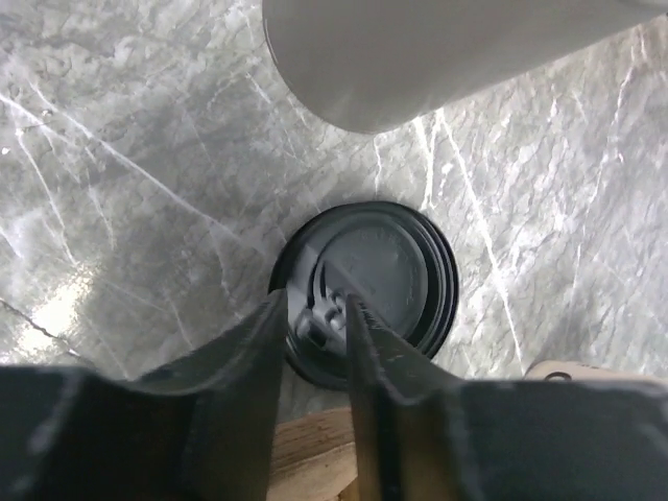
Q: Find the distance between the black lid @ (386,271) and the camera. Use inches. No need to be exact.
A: 8 inches.
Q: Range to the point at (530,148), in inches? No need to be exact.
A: 11 inches.
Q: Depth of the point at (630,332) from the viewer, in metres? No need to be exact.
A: 0.33 metres.
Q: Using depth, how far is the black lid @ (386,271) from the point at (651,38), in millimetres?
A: 315 millimetres.
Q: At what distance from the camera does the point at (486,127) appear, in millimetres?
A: 256 millimetres.
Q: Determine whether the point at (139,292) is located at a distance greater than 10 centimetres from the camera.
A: Yes.
